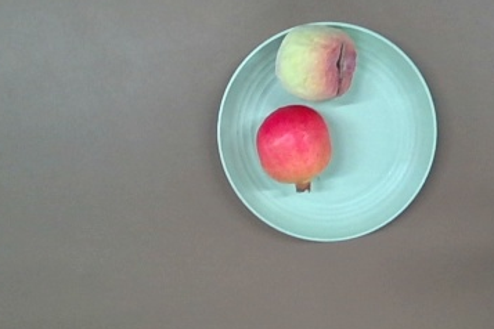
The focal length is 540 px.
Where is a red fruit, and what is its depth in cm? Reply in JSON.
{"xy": [294, 145], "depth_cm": 49.7}
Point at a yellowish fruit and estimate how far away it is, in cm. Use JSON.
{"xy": [317, 62], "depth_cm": 48.9}
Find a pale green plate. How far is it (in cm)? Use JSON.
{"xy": [390, 127], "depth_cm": 56.9}
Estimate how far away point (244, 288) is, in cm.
60.2
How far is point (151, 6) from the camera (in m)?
0.56
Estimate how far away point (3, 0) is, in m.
0.57
